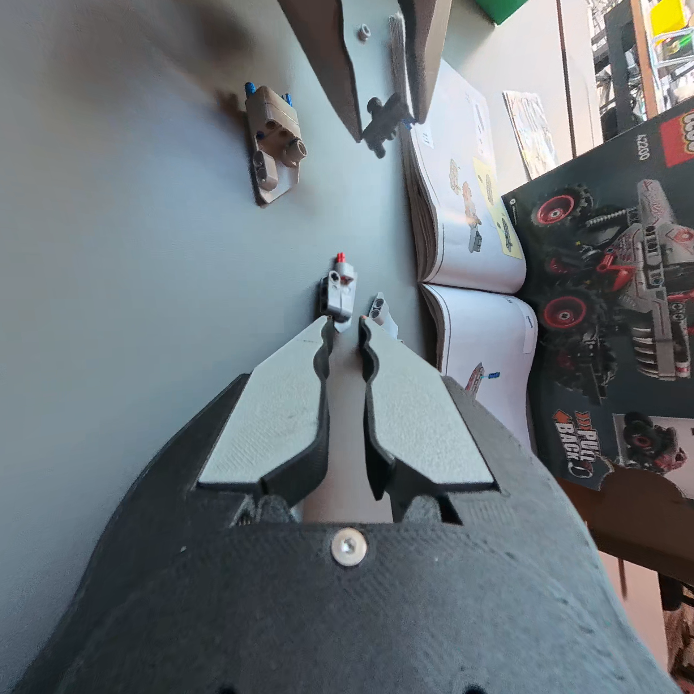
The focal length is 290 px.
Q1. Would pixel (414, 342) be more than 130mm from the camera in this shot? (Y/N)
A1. Y

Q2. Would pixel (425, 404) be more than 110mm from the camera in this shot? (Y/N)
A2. N

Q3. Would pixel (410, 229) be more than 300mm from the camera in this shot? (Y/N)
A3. N

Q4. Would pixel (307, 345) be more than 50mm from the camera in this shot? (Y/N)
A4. Y

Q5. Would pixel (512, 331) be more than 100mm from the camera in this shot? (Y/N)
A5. Y

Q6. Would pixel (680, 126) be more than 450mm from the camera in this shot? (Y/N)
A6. N

